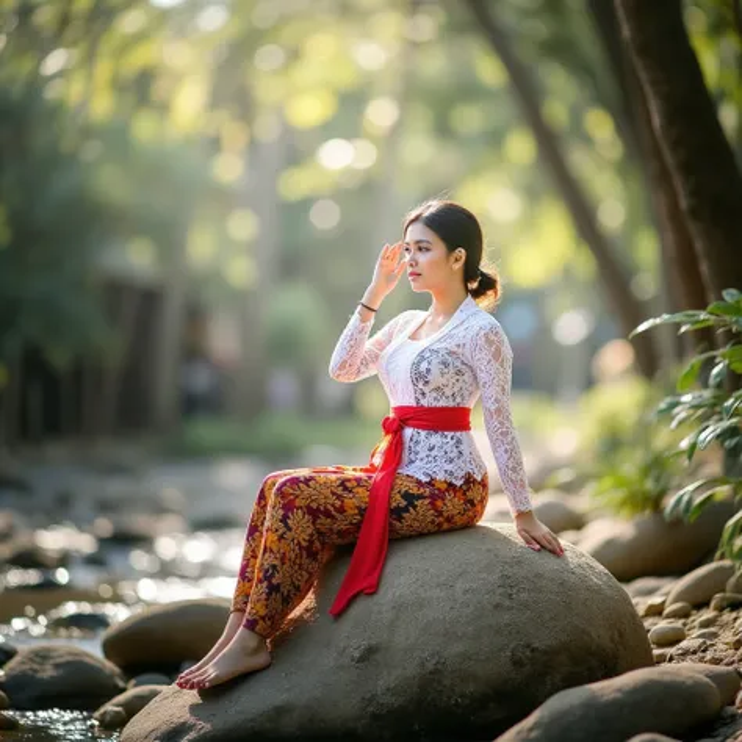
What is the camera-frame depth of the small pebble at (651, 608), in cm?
670.7
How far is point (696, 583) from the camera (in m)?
6.520
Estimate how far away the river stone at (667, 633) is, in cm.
608.6
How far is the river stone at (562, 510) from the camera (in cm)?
921.1
